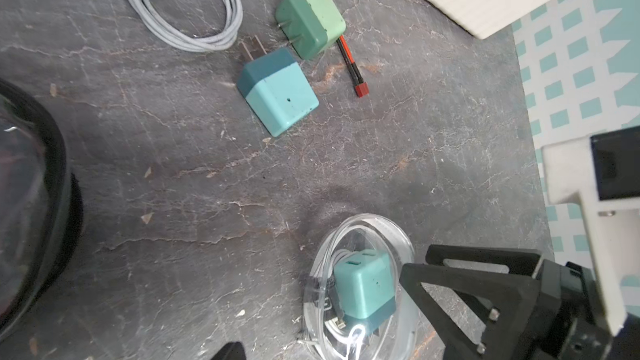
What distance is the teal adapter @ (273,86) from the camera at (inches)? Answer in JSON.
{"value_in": 7.2}
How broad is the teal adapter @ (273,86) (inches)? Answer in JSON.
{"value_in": 1.7}
